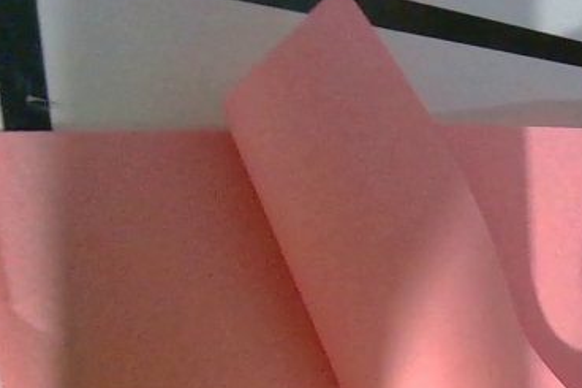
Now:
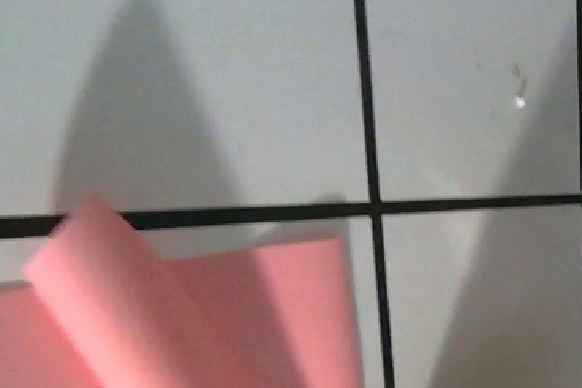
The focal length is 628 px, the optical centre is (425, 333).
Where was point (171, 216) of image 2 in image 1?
[399, 12]
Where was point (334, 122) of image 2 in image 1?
out of view
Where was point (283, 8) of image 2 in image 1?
out of view
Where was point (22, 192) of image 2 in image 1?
out of view
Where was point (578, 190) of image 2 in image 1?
out of view
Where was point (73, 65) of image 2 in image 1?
out of view
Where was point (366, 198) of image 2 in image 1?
out of view
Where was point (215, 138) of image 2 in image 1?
out of view
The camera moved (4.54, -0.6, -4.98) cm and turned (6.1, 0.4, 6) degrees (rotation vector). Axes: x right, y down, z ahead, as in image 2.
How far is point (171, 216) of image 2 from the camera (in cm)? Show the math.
Match in image 1: (399, 12)
Lens distortion: small
With the camera's turn undone = (399, 12) rotated by (-6.1, -0.4, -6) degrees = (367, 96)
Disparity in x = 367 − 171 = 196 px
Pixels from centre = 367 − 425 = -58 px
Depth = (focal length × move right − pixels from centre × move ahead) / disparity = (628 × 4.54 − (-58) × (-4.98)) / 196 = (2851.12 − 288.84) / 196 = 2562.28 / 196 = 13.1 cm
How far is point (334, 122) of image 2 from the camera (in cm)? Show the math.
Match in image 1: out of view, so can't triangulate
Estimated depth ≈ 15.5 cm
